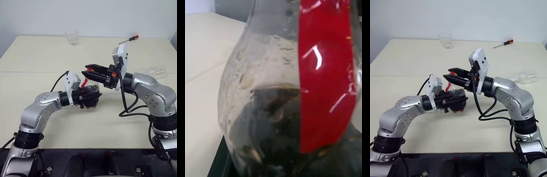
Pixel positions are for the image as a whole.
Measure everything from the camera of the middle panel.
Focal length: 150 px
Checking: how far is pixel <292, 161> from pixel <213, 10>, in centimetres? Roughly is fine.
roughly 91 cm

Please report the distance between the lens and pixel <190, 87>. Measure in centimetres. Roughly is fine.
roughly 28 cm

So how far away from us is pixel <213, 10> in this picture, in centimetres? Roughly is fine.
roughly 78 cm

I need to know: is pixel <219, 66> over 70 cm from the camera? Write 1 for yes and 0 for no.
0

